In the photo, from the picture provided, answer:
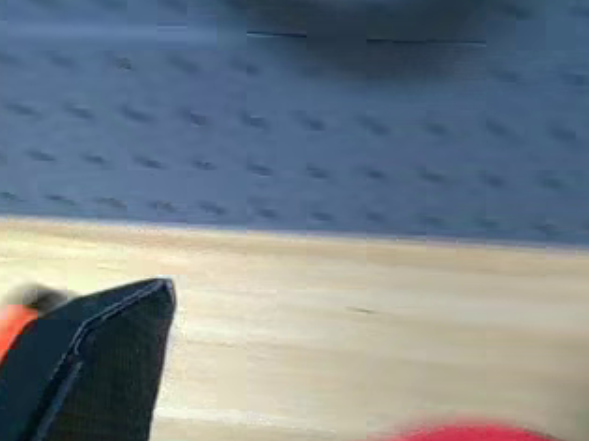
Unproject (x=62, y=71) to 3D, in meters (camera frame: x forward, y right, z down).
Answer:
(0.299, -0.089, -0.057)

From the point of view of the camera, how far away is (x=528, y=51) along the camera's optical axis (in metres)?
0.260

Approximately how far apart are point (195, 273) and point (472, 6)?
0.513 ft

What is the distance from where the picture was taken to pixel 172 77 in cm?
29.3

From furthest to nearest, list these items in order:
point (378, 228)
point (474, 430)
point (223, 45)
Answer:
point (378, 228)
point (223, 45)
point (474, 430)

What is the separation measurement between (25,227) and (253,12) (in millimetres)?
163

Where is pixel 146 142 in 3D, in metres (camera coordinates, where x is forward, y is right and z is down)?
(0.317, -0.061, -0.032)

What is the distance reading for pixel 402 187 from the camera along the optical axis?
1.028ft

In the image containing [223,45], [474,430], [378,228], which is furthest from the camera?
[378,228]

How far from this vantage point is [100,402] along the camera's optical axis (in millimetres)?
76

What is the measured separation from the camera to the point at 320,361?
0.280 meters

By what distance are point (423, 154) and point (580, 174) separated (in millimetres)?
65

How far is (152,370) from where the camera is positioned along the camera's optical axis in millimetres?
93

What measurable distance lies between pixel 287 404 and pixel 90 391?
0.201 m

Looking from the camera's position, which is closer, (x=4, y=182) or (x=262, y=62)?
(x=262, y=62)

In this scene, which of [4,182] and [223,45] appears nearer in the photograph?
[223,45]

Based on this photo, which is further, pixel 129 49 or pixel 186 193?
pixel 186 193

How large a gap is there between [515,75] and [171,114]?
0.444 feet

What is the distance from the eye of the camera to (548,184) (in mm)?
300

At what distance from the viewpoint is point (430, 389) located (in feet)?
0.868

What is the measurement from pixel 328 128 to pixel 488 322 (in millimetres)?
100

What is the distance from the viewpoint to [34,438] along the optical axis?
6.5 cm

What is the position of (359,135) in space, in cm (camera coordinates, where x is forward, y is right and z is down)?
(29.8, 2.7, -3.4)
